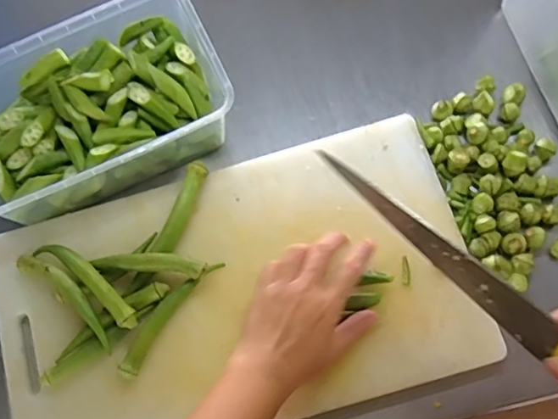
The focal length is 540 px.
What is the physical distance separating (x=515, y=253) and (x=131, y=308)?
1.145ft

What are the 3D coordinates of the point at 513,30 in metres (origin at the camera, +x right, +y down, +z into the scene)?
(0.238, -0.176, 0.588)

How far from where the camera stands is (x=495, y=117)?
0.56m

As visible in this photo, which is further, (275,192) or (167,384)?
(275,192)

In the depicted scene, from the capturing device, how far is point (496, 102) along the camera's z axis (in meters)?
0.56

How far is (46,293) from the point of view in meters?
0.48

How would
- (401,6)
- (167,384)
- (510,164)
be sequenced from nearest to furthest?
1. (167,384)
2. (510,164)
3. (401,6)

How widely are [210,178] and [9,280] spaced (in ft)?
0.70

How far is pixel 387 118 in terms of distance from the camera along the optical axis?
54.8 centimetres

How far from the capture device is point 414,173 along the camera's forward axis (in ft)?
1.72

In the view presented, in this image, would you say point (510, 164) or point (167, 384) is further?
point (510, 164)

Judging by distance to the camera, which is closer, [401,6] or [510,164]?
[510,164]

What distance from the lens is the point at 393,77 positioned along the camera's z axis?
1.908ft

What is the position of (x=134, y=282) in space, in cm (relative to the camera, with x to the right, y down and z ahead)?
(-13.2, 6.8, 48.0)

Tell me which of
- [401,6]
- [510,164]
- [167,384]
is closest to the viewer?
[167,384]

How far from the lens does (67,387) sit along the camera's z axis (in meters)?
0.45

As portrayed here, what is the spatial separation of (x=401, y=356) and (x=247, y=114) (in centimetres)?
28.7

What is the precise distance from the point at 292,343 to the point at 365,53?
13.01 inches

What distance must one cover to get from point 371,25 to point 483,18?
0.379 ft

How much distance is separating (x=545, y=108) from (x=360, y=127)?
0.18 metres

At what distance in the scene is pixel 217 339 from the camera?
471mm

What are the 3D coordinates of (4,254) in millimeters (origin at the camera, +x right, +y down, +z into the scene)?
(-261, 46, 503)

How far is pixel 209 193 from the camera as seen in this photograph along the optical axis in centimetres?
51.6
